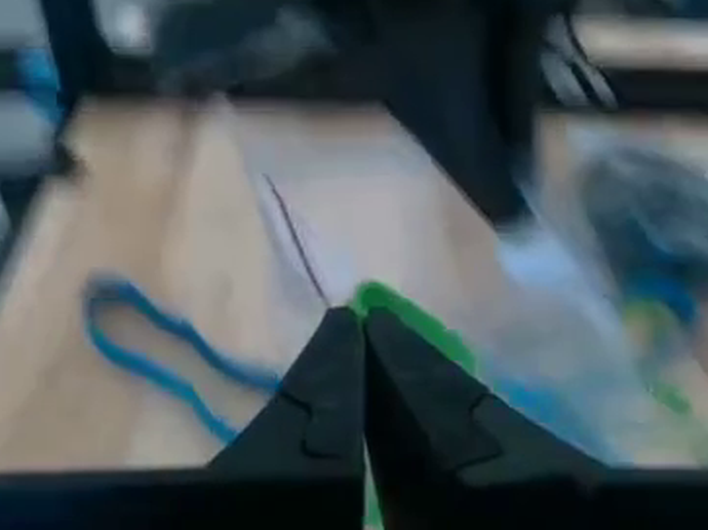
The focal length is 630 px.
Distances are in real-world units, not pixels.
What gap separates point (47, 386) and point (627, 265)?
0.345 meters

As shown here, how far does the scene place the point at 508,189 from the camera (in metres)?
0.200

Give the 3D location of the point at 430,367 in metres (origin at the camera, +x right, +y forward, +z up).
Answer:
(0.010, 0.083, -0.013)

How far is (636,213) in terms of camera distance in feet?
1.295

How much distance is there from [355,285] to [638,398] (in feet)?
0.547

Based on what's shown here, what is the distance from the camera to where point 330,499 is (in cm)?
3.6

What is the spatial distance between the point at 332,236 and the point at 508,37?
247 mm

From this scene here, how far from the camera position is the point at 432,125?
0.195m

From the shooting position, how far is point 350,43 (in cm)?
17.9

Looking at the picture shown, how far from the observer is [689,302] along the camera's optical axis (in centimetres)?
39.8

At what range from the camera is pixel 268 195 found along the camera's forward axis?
17.57 inches

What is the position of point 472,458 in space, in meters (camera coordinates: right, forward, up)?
(0.011, 0.063, -0.019)

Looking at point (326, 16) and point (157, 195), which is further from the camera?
point (157, 195)

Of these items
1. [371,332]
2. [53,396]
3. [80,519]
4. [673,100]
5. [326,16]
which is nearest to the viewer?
[80,519]

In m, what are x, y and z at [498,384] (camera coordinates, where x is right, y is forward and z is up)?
(0.077, 0.348, -0.064)

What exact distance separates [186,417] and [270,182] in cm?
20.0

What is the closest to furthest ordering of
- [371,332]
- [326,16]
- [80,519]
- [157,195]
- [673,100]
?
[80,519], [371,332], [326,16], [157,195], [673,100]

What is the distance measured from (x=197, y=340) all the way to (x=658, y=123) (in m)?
0.444

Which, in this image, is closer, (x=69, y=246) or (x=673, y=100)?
(x=69, y=246)

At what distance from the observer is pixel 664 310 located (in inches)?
15.75

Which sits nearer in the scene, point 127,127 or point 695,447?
point 695,447

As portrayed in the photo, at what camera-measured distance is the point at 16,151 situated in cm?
45.3

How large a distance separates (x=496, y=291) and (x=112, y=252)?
24.3cm
